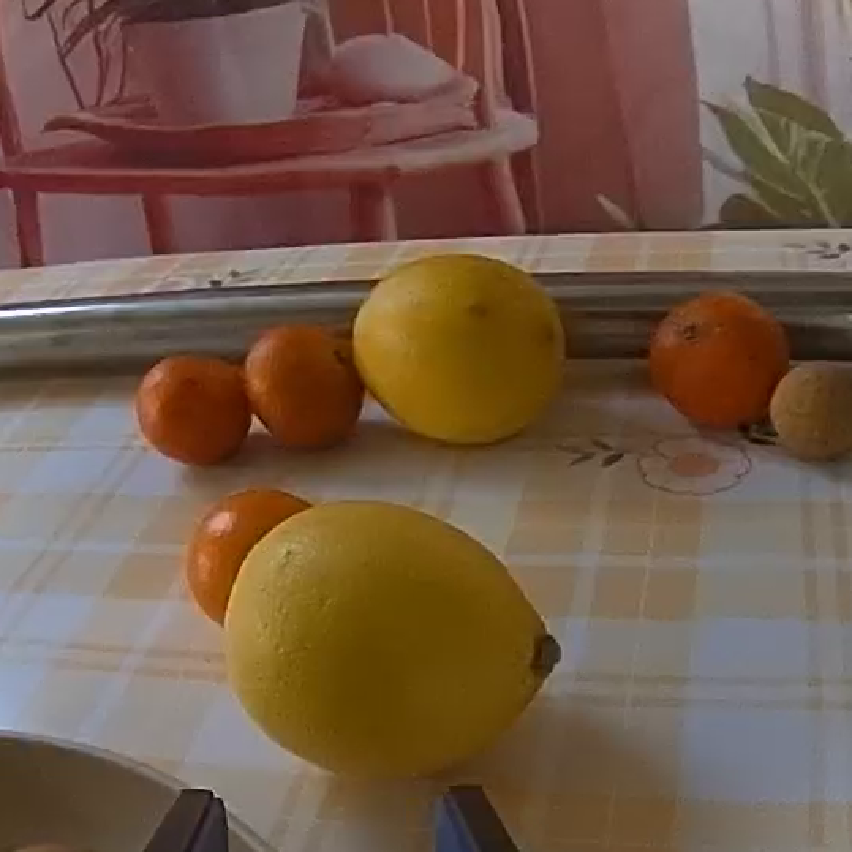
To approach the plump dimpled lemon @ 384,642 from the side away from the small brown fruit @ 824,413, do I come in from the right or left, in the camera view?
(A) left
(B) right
A
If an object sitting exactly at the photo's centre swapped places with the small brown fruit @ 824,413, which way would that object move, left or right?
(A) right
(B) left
A
